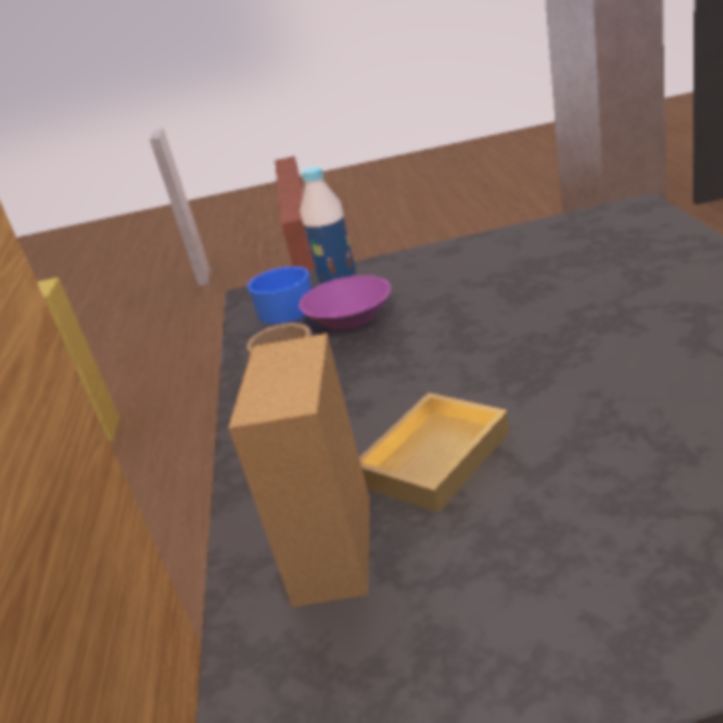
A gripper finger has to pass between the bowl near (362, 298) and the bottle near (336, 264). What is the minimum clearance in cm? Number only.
3
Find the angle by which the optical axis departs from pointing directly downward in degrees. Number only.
62
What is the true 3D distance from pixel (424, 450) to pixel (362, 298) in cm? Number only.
40
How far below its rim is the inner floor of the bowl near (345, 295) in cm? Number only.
3
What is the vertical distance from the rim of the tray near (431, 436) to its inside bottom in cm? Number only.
2
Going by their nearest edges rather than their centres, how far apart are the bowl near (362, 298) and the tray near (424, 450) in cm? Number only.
24
